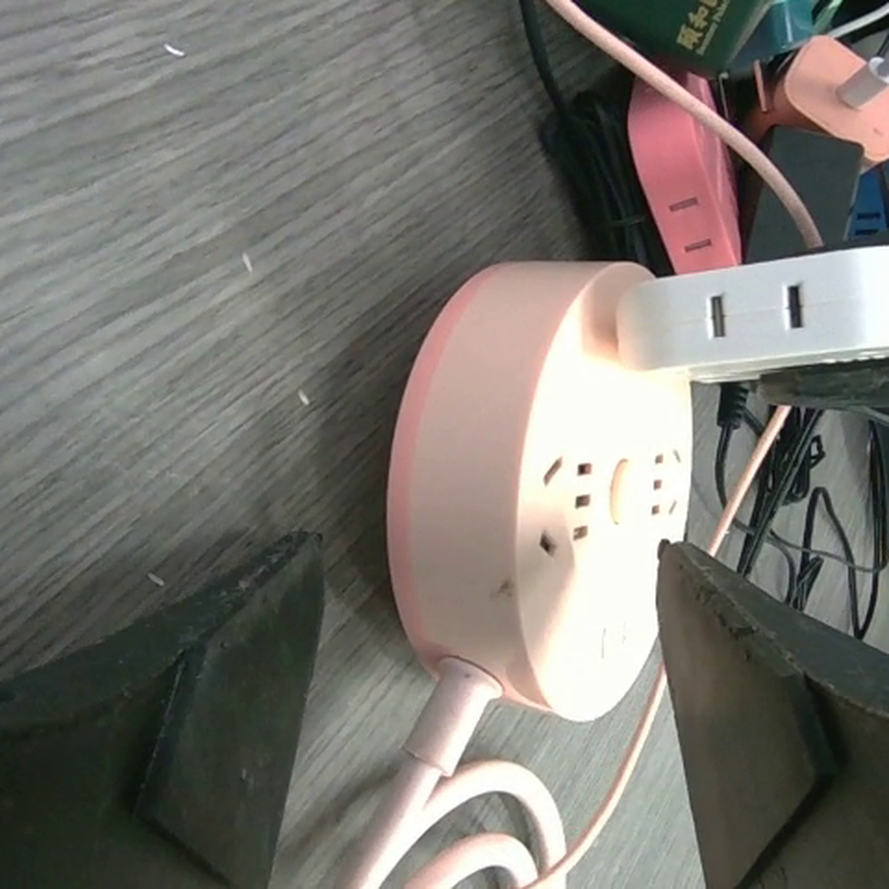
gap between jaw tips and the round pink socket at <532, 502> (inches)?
Roughly 0.7 in
